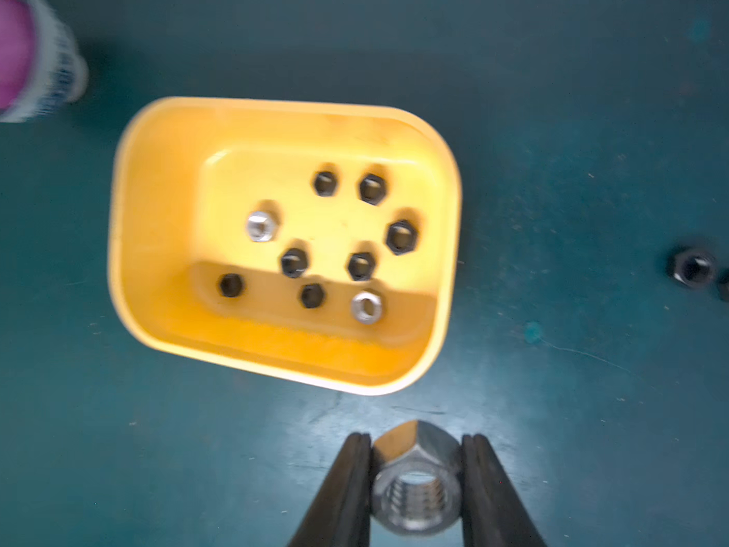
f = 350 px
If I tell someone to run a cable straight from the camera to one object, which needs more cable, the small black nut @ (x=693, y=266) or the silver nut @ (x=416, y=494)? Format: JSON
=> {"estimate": "the small black nut"}
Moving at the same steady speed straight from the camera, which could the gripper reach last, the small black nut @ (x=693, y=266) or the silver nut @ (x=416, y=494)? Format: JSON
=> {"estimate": "the small black nut"}
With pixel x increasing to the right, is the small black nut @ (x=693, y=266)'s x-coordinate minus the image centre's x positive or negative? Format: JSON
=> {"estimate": "positive"}
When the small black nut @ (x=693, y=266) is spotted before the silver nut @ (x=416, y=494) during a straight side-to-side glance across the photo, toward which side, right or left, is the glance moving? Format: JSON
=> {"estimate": "left"}
